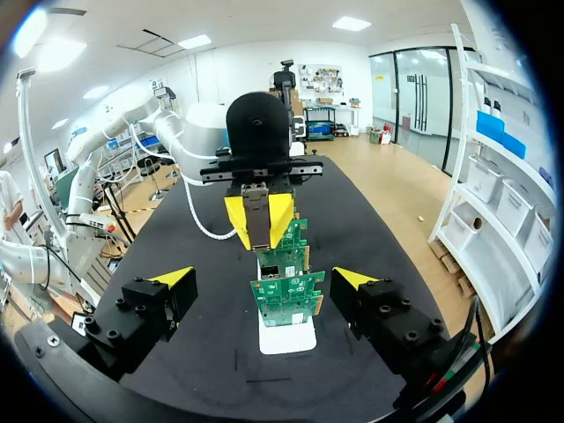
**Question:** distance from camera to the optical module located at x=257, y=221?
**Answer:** approximately 11.3 centimeters

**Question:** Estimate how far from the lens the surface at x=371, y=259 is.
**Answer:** approximately 31.2 centimeters

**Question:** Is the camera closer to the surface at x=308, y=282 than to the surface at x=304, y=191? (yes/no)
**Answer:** yes

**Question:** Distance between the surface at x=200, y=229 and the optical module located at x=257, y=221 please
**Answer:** approximately 38.7 centimeters

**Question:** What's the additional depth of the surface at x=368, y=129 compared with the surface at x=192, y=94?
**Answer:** approximately 75.2 centimeters

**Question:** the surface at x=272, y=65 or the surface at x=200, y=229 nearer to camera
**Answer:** the surface at x=200, y=229

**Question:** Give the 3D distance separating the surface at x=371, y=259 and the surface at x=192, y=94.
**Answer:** approximately 443.0 centimeters

